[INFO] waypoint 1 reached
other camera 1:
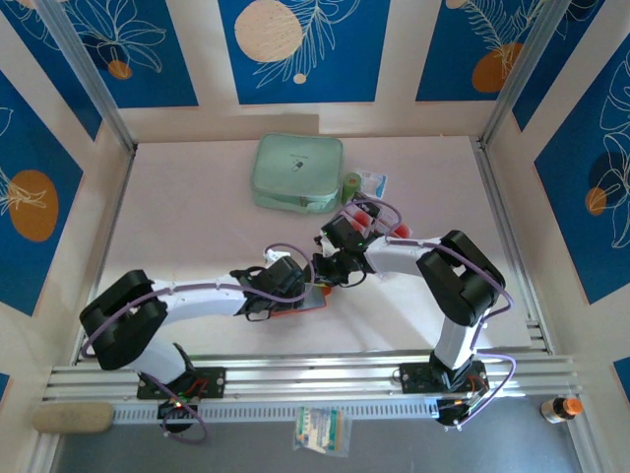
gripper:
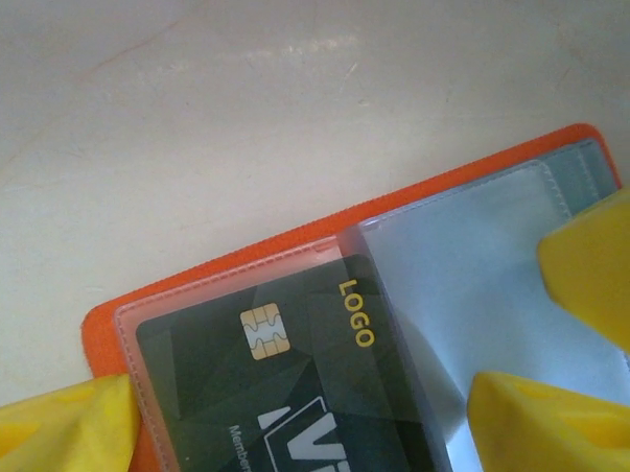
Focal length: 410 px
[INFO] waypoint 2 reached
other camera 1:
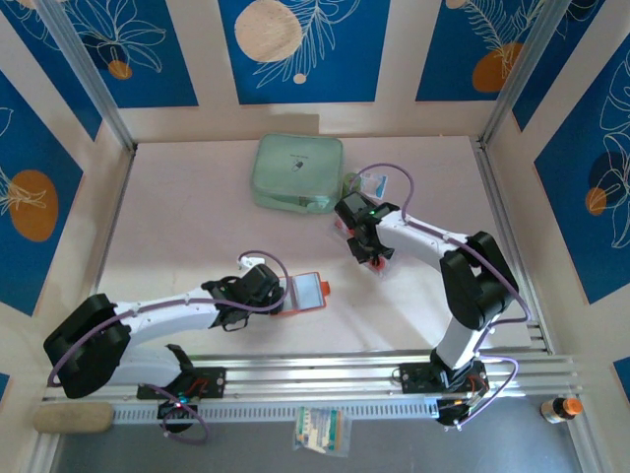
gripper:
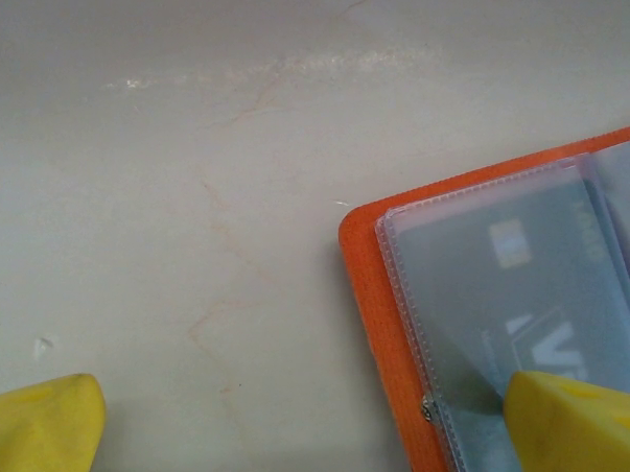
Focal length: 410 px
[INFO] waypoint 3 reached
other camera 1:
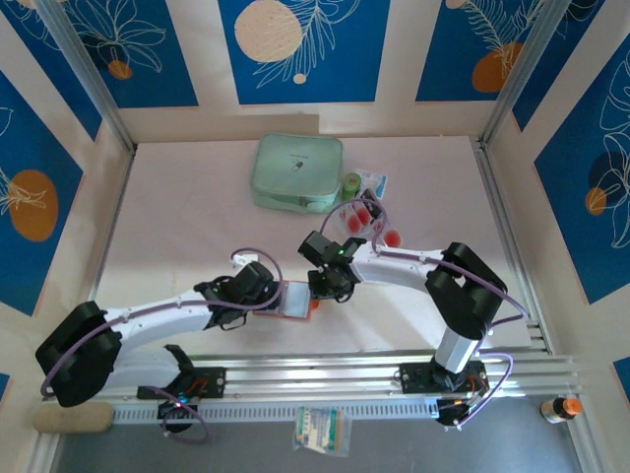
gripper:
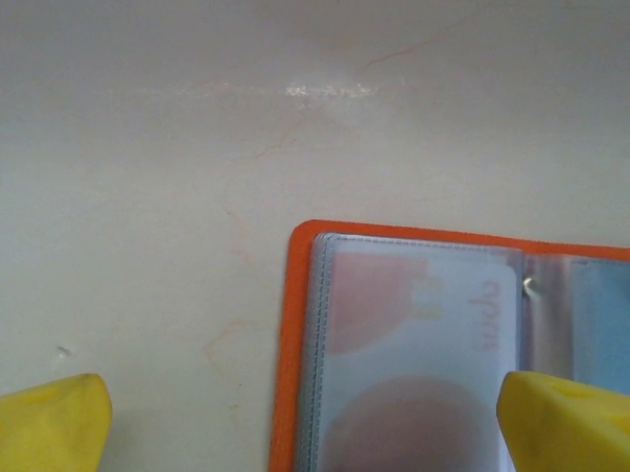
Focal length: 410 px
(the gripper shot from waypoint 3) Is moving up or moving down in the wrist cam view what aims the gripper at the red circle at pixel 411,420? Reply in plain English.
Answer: Down, in its own frame.
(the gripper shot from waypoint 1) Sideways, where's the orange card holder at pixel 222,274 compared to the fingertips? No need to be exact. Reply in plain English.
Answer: 20 millimeters left, approximately.
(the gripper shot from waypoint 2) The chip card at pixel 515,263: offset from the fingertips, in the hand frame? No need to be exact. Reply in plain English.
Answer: It needs 54 millimeters right, 22 millimeters up and 22 millimeters forward.
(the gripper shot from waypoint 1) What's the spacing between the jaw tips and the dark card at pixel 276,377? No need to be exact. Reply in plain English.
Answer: Looks like 7 millimeters.
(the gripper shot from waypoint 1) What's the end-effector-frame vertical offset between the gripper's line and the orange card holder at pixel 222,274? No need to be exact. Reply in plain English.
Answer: 21 millimeters up in the tool frame.
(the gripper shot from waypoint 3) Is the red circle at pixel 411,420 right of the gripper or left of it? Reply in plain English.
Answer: Going by the photo, right.
